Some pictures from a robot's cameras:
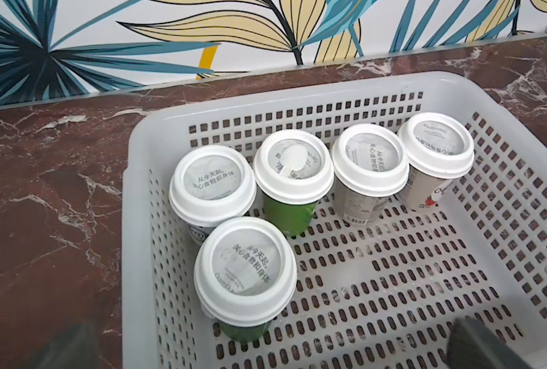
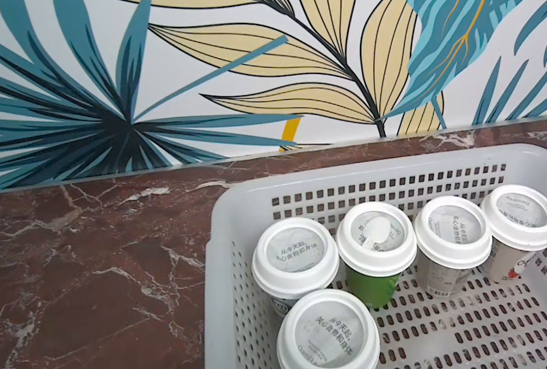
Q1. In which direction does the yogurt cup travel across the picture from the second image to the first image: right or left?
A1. Left

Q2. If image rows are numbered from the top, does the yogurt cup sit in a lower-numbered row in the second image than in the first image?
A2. No

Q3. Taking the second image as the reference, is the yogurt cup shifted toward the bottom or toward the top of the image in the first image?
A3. Toward the top

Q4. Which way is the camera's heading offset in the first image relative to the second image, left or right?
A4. Right

